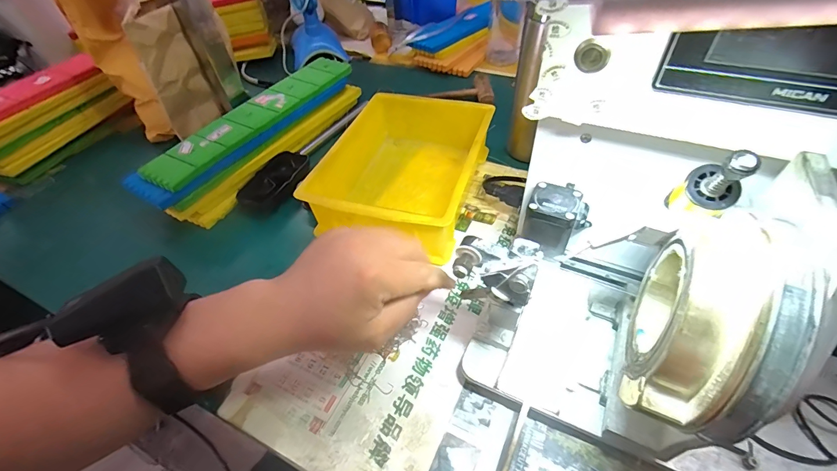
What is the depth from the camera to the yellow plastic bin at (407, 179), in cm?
48.9
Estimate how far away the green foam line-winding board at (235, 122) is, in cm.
54.9
